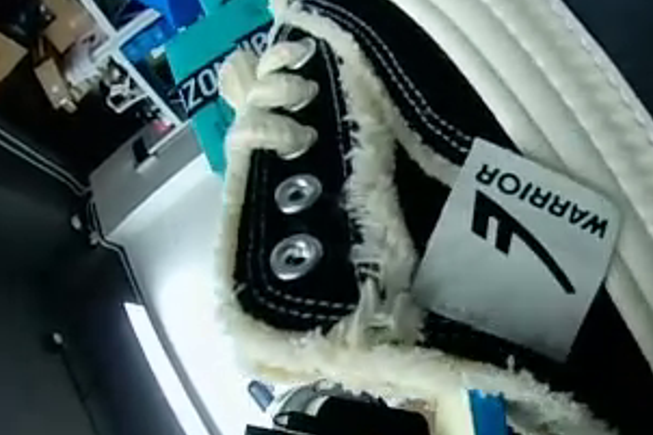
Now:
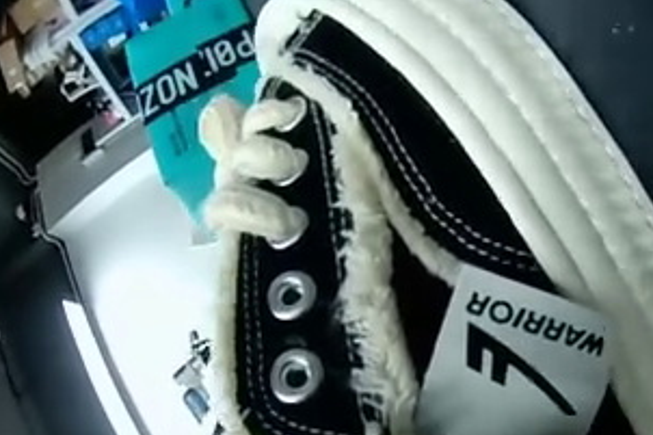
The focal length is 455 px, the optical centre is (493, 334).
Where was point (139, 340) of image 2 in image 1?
[203, 339]
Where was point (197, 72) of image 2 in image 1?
hidden
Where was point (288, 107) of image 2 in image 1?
[298, 47]
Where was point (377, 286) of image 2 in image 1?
[381, 175]
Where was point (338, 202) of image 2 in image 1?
[346, 116]
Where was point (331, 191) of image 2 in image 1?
[340, 109]
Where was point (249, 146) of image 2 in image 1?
[263, 83]
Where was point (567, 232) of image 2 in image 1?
[557, 118]
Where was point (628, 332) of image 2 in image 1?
[628, 212]
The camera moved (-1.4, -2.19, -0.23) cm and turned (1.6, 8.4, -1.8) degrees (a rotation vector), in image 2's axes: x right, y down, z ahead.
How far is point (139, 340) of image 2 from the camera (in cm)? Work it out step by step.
Match in image 1: (203, 339)
Lens distortion: too large to triangulate
Depth by eye: about 277.6 cm
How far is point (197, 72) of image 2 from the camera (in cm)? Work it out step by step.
Match in image 1: hidden, so can't triangulate
Depth by eye: about 32.5 cm
